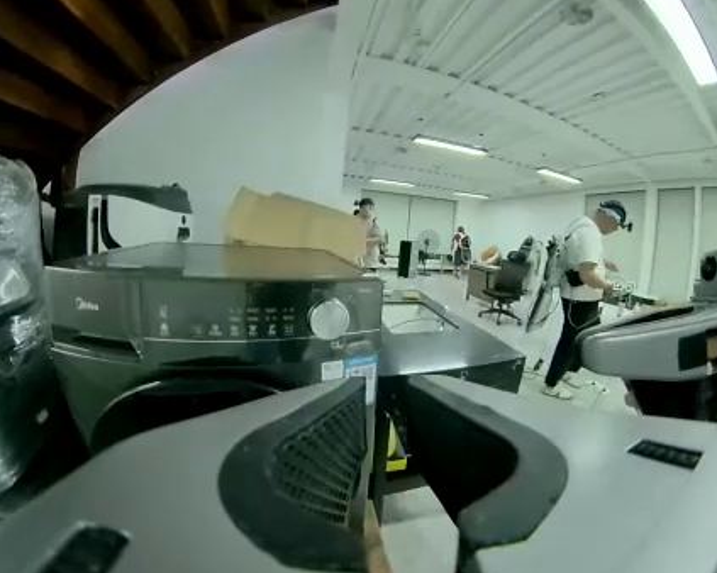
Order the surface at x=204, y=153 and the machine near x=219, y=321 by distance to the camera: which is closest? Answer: The machine near x=219, y=321
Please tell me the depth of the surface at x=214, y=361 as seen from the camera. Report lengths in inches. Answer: 14.3 in
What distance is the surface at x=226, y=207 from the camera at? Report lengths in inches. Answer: 55.5 in
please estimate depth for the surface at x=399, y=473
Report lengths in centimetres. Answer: 83.2 cm
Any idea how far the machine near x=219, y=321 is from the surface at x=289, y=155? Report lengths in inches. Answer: 54.8 in
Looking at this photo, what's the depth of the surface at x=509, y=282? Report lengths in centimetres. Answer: 355.6 cm
